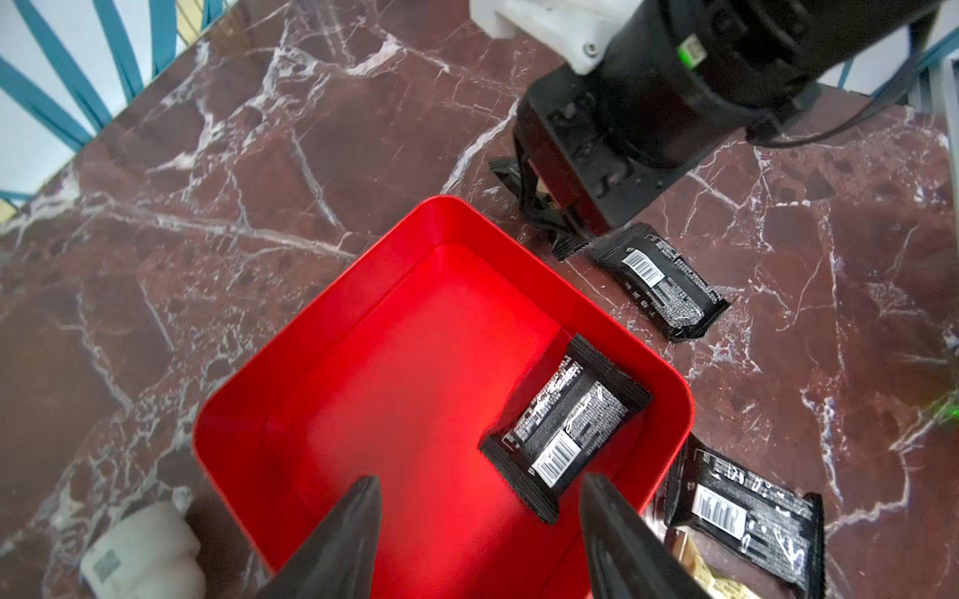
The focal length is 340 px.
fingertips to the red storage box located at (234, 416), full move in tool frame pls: Left 13.4 cm; down 4.9 cm; forward 7.5 cm.
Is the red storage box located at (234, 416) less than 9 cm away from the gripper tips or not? No.
